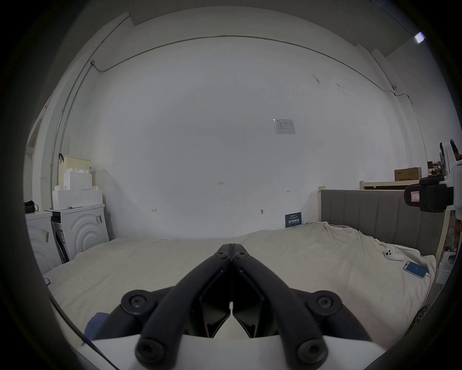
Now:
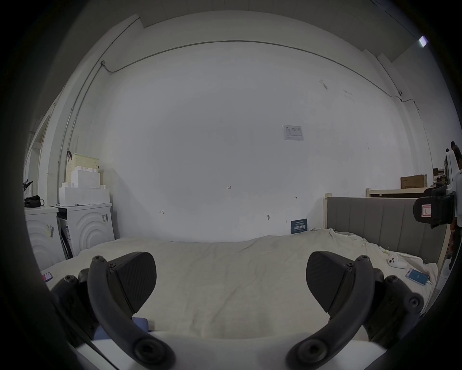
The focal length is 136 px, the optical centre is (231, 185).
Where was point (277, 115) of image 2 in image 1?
[268, 109]
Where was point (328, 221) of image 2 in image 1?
[322, 214]
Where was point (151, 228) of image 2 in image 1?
[145, 227]
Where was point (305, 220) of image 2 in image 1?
[299, 214]
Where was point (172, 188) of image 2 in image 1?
[165, 186]
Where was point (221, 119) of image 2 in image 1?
[212, 115]
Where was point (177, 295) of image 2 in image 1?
hidden
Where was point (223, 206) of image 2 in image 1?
[216, 202]
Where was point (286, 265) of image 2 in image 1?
[281, 259]
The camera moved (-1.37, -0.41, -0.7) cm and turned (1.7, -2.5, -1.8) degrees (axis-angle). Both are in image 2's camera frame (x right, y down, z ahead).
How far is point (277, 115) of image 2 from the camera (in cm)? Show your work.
In image 1: (268, 109)
Lens distortion: too large to triangulate
Estimated depth ≈ 121.3 cm
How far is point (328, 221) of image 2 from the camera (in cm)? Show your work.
In image 1: (322, 214)
Lens distortion: too large to triangulate
Estimated depth ≈ 102.9 cm
